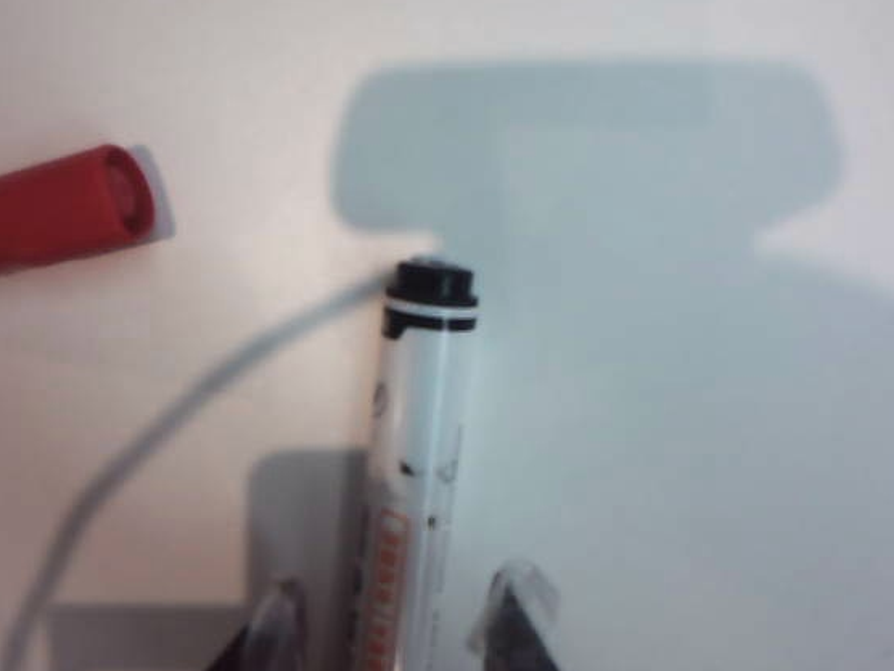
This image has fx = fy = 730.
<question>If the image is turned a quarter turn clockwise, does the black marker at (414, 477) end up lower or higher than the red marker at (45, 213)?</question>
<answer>Lower</answer>
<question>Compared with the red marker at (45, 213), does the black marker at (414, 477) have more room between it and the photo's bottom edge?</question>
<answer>No</answer>
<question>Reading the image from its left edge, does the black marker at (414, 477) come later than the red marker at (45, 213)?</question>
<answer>Yes</answer>
